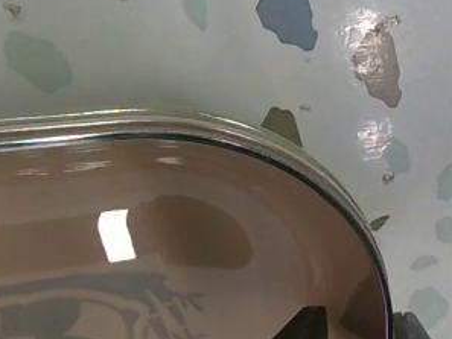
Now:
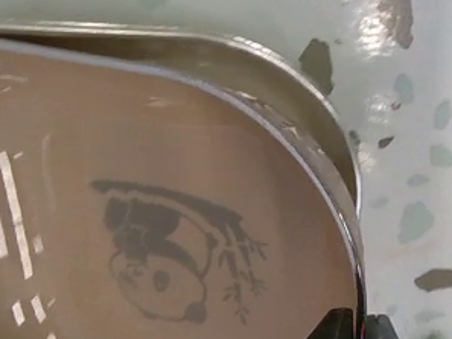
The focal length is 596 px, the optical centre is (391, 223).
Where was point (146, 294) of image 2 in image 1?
out of view
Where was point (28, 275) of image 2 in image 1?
out of view
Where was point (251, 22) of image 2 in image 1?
[188, 95]
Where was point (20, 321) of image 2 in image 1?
out of view
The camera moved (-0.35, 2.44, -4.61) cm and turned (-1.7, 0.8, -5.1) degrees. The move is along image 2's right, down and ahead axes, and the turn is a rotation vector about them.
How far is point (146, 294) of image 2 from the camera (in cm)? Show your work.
Same point in image 1: out of view, so can't triangulate
Estimated depth ≈ 20.0 cm
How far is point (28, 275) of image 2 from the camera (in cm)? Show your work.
Same point in image 1: out of view, so can't triangulate
Estimated depth ≈ 19.2 cm
